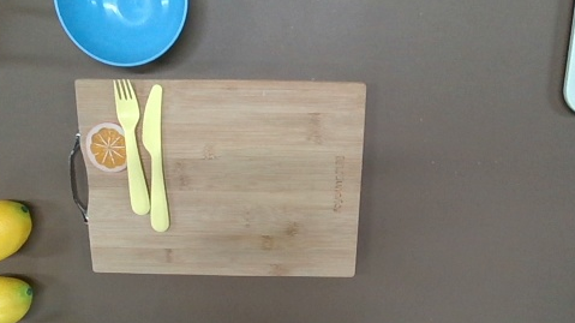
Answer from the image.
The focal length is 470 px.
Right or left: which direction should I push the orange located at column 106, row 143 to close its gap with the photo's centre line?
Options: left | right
right
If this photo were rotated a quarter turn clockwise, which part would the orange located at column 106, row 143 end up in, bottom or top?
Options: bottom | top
top
